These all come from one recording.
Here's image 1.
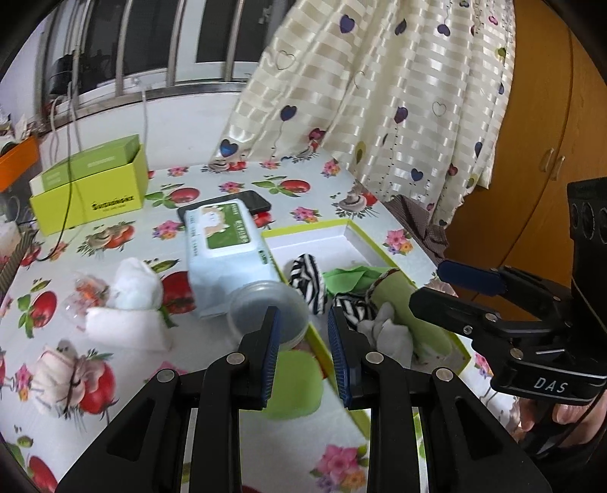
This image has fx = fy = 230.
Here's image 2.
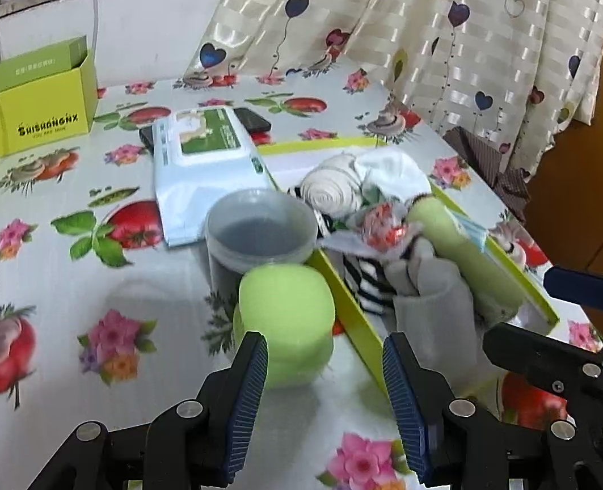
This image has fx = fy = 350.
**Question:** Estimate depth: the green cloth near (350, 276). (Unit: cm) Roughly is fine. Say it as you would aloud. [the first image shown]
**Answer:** Twenty-seven centimetres

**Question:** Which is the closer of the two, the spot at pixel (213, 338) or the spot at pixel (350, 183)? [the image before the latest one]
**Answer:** The spot at pixel (213, 338)

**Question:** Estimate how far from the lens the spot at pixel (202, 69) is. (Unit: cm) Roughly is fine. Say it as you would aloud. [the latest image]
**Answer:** Fifty-six centimetres

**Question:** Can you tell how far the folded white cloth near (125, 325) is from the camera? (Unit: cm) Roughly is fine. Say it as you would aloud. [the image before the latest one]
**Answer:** Seventeen centimetres

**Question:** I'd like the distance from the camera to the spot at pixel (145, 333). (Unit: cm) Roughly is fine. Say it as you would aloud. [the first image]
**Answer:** Seventeen centimetres

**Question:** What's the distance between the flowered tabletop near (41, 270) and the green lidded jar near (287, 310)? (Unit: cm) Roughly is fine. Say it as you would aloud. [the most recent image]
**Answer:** Twenty-two centimetres

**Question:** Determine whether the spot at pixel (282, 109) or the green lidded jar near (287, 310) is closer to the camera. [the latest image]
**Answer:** The green lidded jar near (287, 310)

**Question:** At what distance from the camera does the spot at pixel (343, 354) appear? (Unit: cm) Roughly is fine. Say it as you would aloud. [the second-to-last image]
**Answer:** Eight centimetres

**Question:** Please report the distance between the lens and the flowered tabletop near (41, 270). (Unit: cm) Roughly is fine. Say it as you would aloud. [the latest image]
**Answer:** Twenty-three centimetres

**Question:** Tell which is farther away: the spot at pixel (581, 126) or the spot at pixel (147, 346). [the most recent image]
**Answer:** The spot at pixel (581, 126)

